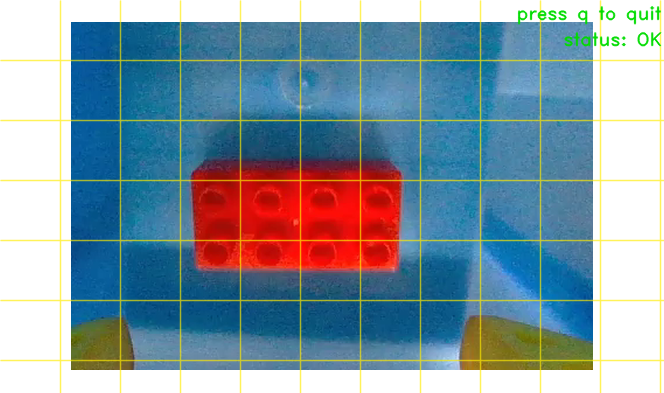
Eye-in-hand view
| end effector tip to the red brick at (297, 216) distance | 2.0 inches |
